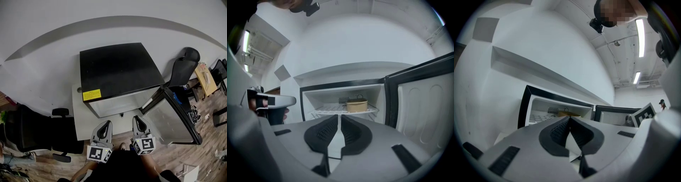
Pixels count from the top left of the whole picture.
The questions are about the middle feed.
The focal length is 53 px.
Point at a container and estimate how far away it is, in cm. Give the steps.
Pixel: (356, 105)
Edges: (346, 105), (367, 104)
Apparent span = √((367 − 346)² + (105 − 104)²) = 21 px
True span ≈ 9.8 cm
Depth = focal length × true span / apparent span = 53 × 9.8 / 21 = 24.7 cm
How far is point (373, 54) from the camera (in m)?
0.469
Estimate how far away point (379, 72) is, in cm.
61.5
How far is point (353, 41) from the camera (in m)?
0.516
